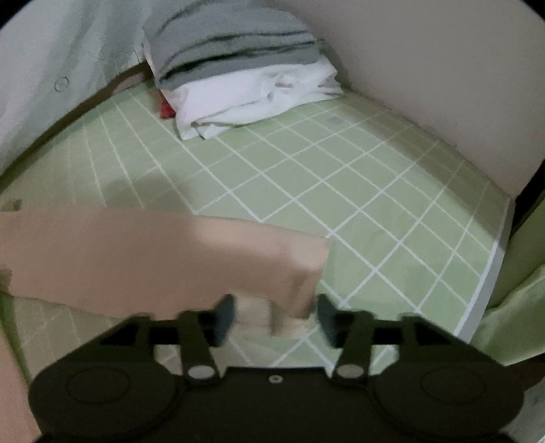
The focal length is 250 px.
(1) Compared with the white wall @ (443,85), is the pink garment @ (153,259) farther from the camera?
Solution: nope
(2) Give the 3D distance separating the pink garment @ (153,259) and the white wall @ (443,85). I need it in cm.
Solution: That's roughly 38.0 centimeters.
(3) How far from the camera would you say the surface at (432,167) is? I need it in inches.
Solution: I'd estimate 10.1 inches.
